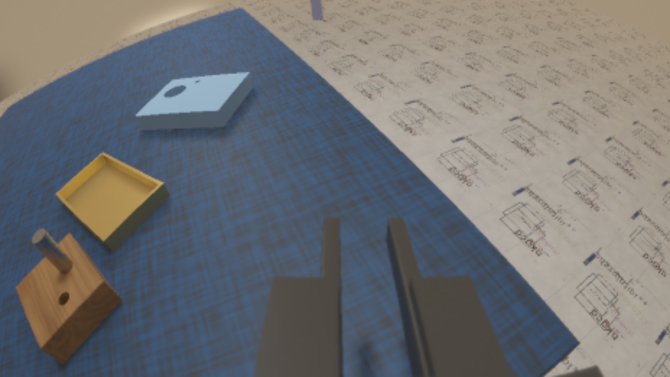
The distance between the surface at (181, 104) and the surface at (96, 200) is 119 mm.
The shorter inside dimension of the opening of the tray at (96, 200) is 54 mm.
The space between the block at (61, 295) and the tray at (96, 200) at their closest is 14 mm.
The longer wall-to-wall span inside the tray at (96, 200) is 102 mm.
